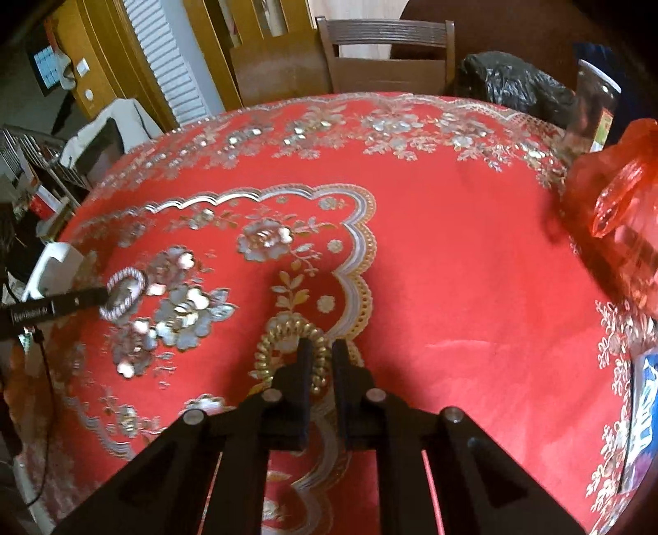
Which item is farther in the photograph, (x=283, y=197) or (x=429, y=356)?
(x=283, y=197)

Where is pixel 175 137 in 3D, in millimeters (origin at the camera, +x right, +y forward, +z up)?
(-303, 408, 306)

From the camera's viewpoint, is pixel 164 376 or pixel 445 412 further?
pixel 164 376

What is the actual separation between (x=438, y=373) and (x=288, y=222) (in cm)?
15.7

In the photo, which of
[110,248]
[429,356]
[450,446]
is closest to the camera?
[450,446]

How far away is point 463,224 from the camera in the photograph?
0.173 metres

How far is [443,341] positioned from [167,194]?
340 mm

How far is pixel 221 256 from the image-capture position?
0.646ft

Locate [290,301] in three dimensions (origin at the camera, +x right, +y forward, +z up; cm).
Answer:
(-1.8, 16.5, -1.3)

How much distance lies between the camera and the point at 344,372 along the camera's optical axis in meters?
0.094

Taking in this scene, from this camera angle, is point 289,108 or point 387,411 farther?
point 289,108

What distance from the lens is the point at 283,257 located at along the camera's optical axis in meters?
0.184

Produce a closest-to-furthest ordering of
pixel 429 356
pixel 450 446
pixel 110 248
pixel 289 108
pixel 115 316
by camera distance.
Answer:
pixel 450 446 → pixel 429 356 → pixel 115 316 → pixel 110 248 → pixel 289 108

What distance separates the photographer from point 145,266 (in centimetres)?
21.2

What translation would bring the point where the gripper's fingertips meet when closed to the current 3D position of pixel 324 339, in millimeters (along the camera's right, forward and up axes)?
(2, 16, 2)

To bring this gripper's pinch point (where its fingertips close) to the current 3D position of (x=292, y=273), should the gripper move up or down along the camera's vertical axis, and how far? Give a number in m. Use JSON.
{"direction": "up", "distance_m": 0.042}

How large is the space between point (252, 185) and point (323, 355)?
0.616ft

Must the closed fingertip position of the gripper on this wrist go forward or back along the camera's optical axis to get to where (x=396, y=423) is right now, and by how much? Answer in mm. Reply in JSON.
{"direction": "back", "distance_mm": 65}

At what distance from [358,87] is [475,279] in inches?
27.30

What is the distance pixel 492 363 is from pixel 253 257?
18.2 centimetres

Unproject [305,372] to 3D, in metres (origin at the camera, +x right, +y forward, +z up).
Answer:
(-0.005, 0.092, -0.035)

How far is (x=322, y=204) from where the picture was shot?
20.6 cm

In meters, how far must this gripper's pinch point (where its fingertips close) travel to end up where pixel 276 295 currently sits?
0.056

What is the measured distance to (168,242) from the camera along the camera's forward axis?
0.728 feet

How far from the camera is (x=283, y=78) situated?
0.635 metres

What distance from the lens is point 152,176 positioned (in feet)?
1.063
